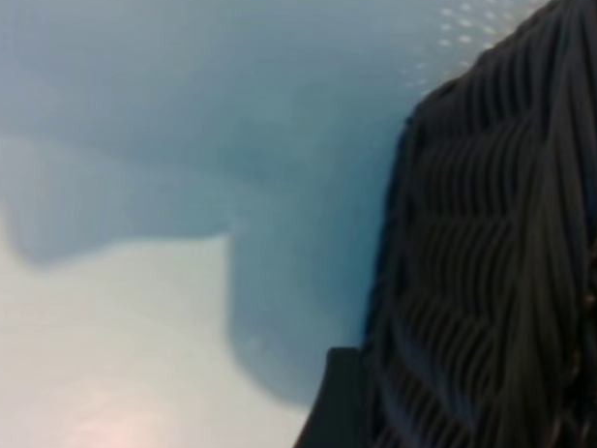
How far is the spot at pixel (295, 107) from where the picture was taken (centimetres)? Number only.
13.8
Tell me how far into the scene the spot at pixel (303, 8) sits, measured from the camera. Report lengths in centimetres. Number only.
13.3
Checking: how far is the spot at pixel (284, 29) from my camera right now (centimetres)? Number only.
13.2
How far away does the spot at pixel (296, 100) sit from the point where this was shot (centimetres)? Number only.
13.7
